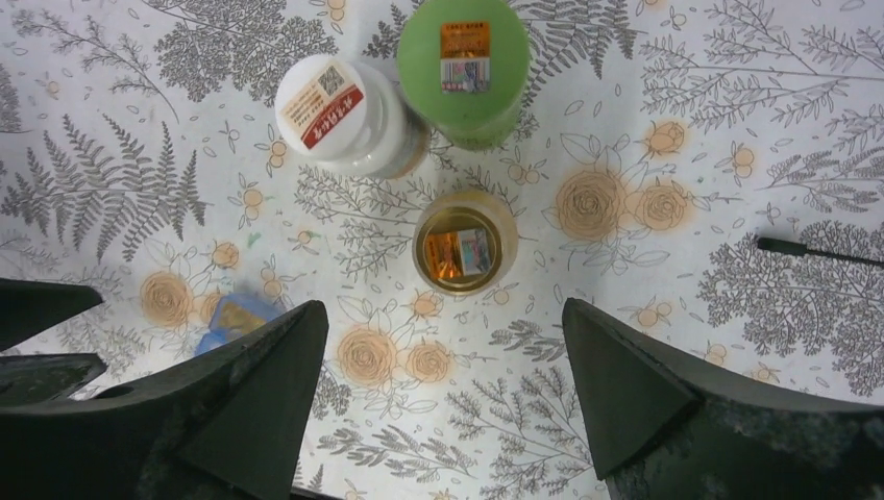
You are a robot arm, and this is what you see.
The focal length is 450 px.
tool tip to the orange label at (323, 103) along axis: 7.2 cm.
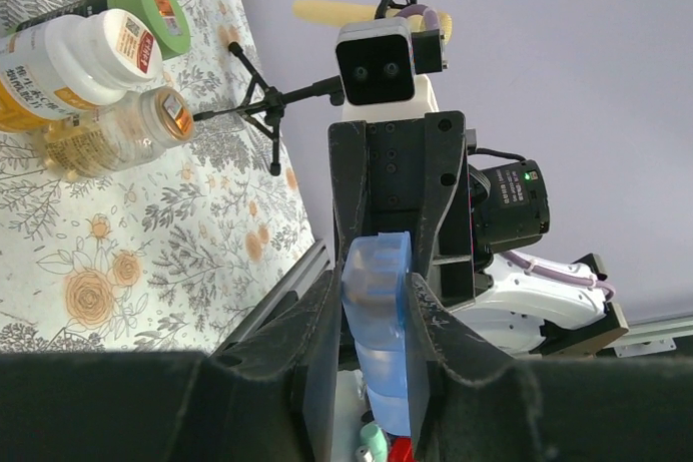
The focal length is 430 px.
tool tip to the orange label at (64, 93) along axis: 12.8 cm.
